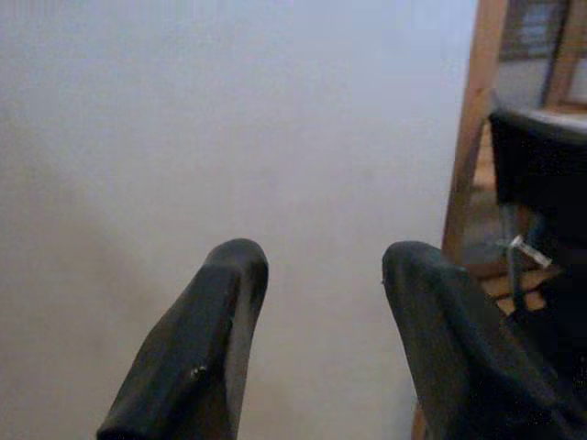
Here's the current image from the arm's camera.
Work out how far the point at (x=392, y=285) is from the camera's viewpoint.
0.099m
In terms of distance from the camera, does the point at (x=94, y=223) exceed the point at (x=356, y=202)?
no
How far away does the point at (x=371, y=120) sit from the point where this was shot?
0.377m
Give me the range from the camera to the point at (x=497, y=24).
0.423m
